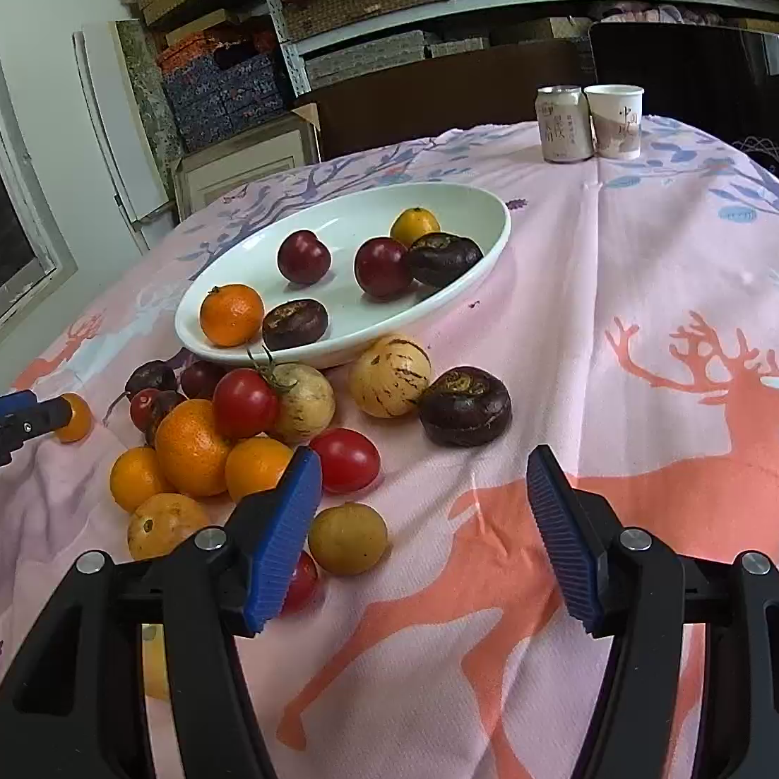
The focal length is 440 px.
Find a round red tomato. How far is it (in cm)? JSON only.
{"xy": [350, 457], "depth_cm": 16.9}
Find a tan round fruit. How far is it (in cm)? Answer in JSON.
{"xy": [350, 534], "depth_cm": 13.9}
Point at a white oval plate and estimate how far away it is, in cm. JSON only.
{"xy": [346, 221], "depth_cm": 40.2}
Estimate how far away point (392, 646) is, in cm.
11.8
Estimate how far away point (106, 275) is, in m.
1.205
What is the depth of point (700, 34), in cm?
76.0
